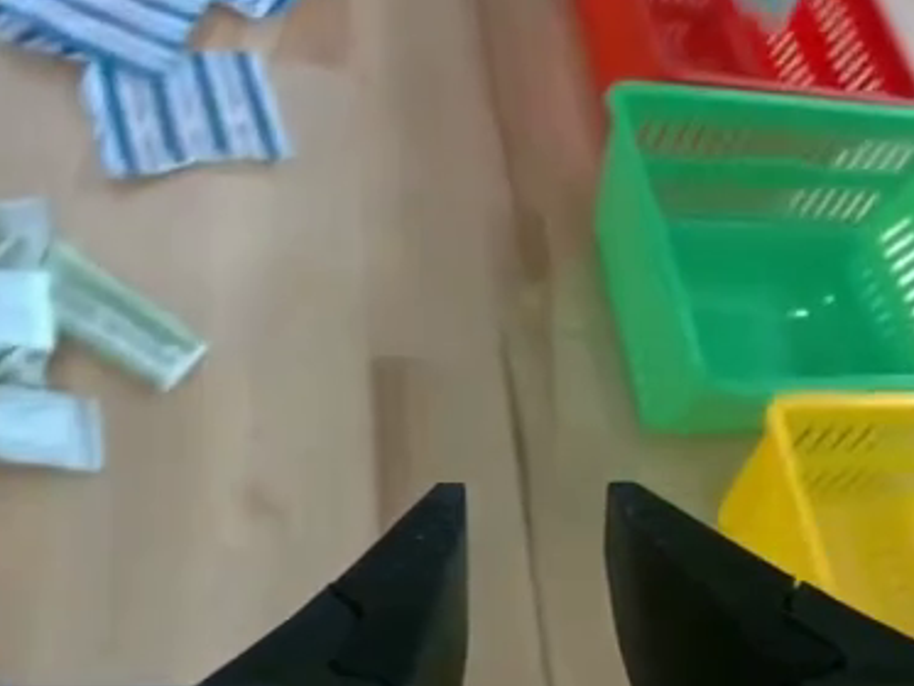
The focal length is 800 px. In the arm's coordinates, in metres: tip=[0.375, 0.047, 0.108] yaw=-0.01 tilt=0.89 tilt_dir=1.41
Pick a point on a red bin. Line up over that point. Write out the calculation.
Red bin: at (807, 60)
Going straight down, the gripper lands at: (438, 676)
Error right in the picture: about 0.154 m
Error up in the picture: about 0.260 m
Picture right, in the arm's axes = (cos(yaw), sin(yaw)) = (cos(-0.01), sin(-0.01)) = (1.000, -0.010)
Picture up, in the arm's axes = (-sin(yaw), cos(yaw)) = (0.010, 1.000)
Move = error right * picture right + error up * picture up = 0.154 * (1.000, -0.010) + 0.260 * (0.010, 1.000) = (0.157, 0.258) m
New position = tip + move = (0.375, 0.047) + (0.157, 0.258) = (0.532, 0.305) m
Length of the move = sqrt(0.157^2 + 0.258^2) = 0.302 m
Lined up before moving (within 0.02 m)? 0.302 >= 0.02, so no
